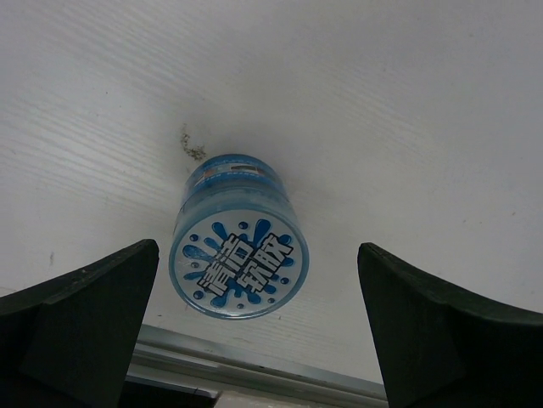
The small round jar located at (238, 259) has a depth from the camera of 15 cm.
The depth of point (214, 223) is 14 cm.
Point (395, 373) has a depth from the camera of 10 cm.
Point (253, 188) sits 15 cm from the camera.
Between point (343, 352) and point (405, 119), the one that lies farther from the camera is point (343, 352).
For point (53, 104) versus point (198, 376), closer to the camera is point (53, 104).
The vector from the small round jar located at (238, 259) to point (343, 352) has a length of 19 cm.
